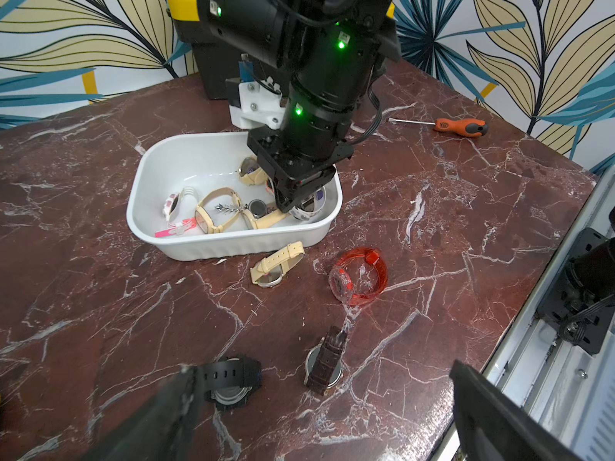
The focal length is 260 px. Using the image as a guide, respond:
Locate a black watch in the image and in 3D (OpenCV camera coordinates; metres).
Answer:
[232, 375], at (-0.063, 0.116, 0.225)

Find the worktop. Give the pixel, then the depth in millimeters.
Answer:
(77, 279), 326 millimeters

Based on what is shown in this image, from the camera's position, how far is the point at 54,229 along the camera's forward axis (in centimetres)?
36.0

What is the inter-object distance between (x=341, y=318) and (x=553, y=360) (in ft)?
0.85

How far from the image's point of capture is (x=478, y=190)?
42.9 cm

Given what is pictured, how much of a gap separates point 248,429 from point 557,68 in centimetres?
76.2

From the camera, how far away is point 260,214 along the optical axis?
0.36 m

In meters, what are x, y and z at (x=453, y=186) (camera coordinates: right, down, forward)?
(0.255, -0.071, 0.430)

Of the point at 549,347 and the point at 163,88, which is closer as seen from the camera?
the point at 549,347

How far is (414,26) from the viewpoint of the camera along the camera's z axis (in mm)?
648

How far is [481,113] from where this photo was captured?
55.0 cm

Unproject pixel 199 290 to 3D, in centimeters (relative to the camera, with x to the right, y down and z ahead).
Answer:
(-12.9, 6.8, 32.4)

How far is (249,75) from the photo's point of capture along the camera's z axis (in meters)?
0.28

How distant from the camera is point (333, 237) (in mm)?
370

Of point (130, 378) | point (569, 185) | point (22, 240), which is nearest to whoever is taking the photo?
point (130, 378)

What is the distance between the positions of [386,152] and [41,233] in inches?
20.43

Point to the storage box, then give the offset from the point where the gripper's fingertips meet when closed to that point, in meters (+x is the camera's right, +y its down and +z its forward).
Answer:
[236,247], offset (-0.092, -0.030, 0.228)

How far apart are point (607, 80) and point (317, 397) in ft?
2.29

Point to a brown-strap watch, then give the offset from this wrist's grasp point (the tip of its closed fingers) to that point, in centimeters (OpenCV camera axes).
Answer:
[331, 347], offset (1.5, 4.8, 13.6)

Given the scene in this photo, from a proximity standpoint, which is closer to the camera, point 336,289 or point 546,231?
point 336,289

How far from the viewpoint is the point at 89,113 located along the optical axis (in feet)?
1.58
